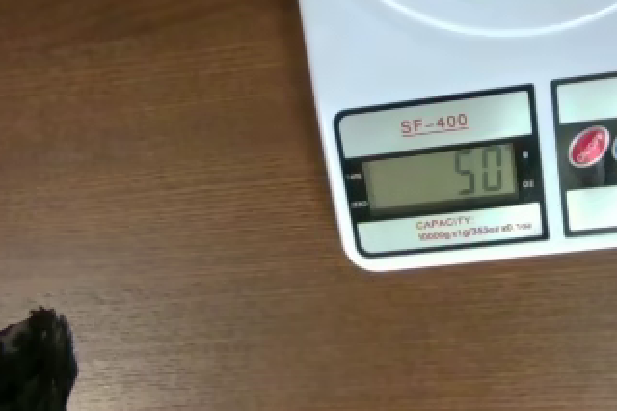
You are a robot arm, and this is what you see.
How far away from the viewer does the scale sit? 209 mm
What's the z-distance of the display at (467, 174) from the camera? 217 mm
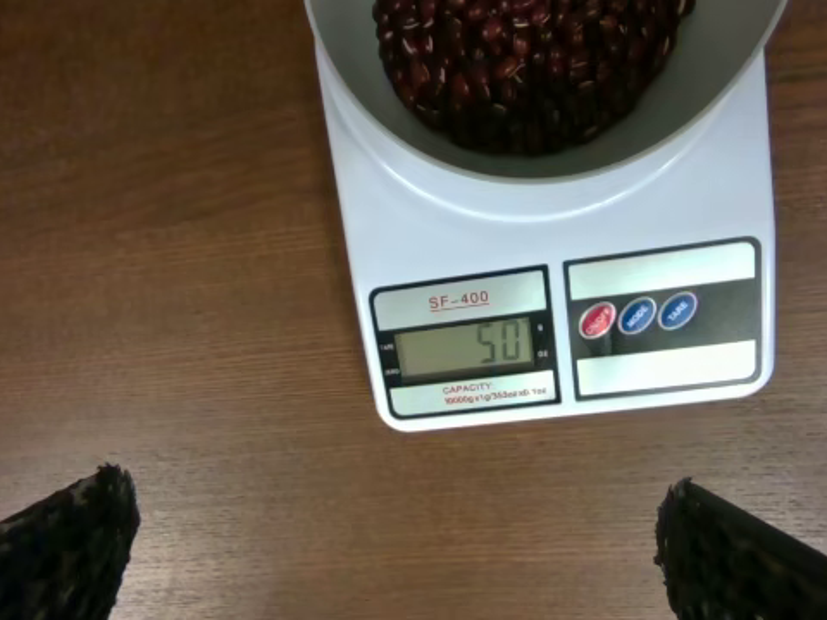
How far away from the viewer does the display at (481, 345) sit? 218 mm
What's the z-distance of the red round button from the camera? 210 mm
